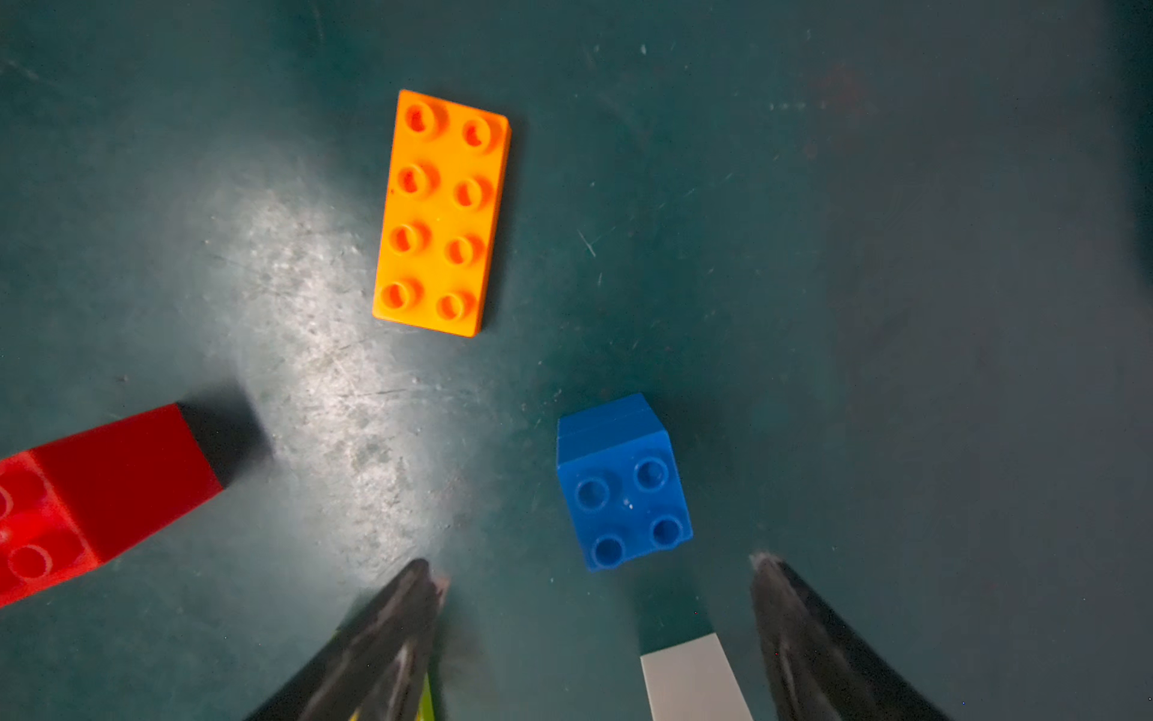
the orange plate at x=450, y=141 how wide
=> Roughly 3.3 cm.
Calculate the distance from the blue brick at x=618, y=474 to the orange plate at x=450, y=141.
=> Roughly 10.5 cm.
